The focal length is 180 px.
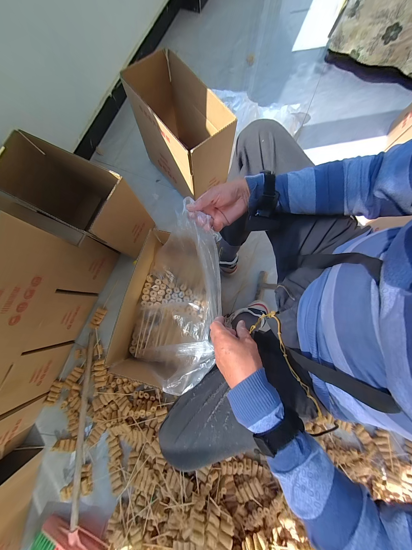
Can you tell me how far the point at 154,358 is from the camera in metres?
0.510

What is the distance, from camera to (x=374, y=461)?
64.4cm

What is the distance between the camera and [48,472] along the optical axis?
0.695 metres

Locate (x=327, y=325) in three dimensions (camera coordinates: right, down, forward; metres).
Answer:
(0.190, 0.079, 0.286)

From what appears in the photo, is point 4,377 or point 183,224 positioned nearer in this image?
point 183,224

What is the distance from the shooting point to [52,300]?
0.567 m

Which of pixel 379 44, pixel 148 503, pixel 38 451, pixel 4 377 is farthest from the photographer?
pixel 379 44

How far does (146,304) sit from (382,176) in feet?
1.863

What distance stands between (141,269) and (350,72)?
159.2cm

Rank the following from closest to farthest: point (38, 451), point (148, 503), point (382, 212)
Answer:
1. point (382, 212)
2. point (148, 503)
3. point (38, 451)

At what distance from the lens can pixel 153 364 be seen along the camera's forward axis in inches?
19.62

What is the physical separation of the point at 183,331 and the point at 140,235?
492mm

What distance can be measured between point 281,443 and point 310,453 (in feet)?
0.108

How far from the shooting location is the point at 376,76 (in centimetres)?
102.1

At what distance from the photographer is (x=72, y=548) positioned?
1.949ft

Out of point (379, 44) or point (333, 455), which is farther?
point (379, 44)

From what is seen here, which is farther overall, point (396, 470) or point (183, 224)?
point (396, 470)

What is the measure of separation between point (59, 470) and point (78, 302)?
64.2 cm

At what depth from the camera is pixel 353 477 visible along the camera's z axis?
2.077ft

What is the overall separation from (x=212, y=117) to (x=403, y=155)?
594mm

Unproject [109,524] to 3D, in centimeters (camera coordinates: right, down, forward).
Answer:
(-32.8, 85.0, 62.4)

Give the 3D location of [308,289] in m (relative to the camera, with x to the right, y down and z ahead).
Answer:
(0.197, 0.028, 0.352)

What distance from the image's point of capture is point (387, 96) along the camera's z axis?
3.301ft
